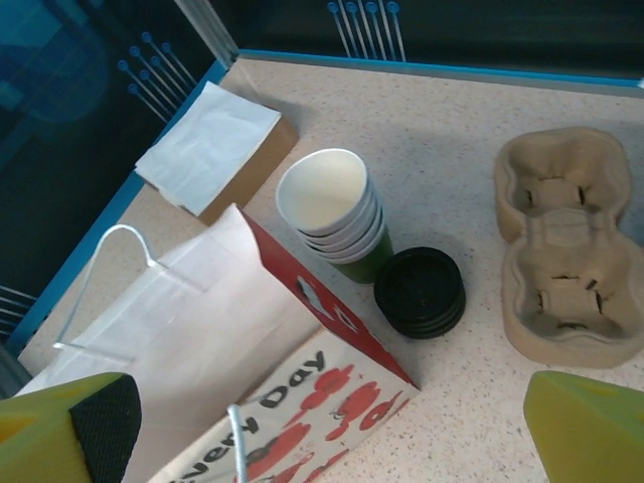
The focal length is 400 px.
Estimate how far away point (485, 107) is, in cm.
54.1
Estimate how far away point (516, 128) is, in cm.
50.8
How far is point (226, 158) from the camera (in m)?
0.601
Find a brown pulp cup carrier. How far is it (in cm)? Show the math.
Position in the image: (574, 272)
Edges: (563, 129), (578, 365)
Apparent span = √((578 − 563)² + (365 − 129)²) = 236 px
Actual span ≈ 21.6 cm
Depth = focal length × actual span ÷ apparent span = 400 × 21.6 ÷ 236 = 36.6 cm
